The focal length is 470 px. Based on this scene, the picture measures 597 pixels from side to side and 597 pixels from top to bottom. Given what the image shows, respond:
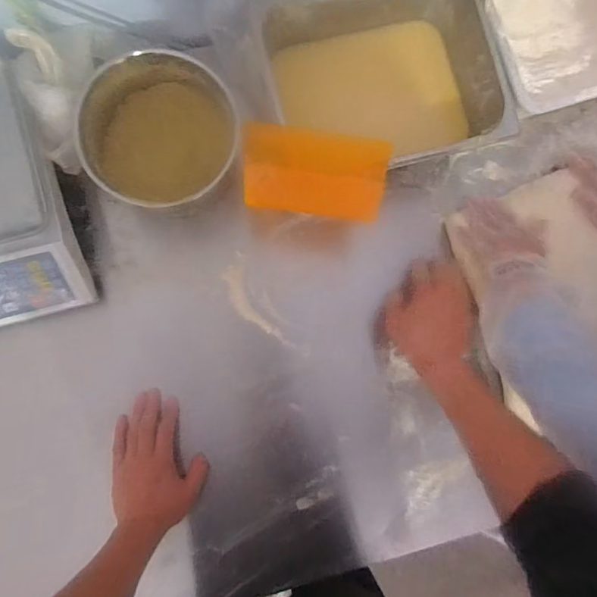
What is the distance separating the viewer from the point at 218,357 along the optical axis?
68.6 centimetres

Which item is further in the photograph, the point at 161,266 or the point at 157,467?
the point at 161,266

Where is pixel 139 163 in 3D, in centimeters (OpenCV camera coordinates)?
(-22.4, -19.0, 65.8)

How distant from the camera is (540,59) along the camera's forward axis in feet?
2.35

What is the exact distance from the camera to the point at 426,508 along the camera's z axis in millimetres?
678

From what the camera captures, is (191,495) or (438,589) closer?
(191,495)

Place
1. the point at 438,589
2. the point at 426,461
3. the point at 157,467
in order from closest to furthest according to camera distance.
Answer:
the point at 157,467 → the point at 426,461 → the point at 438,589

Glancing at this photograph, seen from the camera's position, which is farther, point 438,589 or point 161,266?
point 438,589

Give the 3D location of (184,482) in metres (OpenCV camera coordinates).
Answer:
(-0.152, 0.247, 0.625)

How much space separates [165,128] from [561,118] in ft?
2.05

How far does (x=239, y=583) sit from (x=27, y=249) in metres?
0.53

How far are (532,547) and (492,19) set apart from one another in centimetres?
64.1

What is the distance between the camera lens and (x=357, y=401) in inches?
27.27

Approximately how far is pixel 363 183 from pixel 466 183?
21.3 cm

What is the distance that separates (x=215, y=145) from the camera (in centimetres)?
67.7

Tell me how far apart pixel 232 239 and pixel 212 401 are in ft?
0.78

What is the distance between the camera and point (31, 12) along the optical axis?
1.887ft

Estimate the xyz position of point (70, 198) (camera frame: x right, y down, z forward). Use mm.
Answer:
(-312, -137, 640)

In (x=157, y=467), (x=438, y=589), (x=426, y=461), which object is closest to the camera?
(x=157, y=467)

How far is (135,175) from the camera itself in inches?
25.75

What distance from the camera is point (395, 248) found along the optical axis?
711 mm

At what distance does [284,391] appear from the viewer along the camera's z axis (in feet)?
2.25

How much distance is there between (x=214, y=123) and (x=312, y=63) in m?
0.17
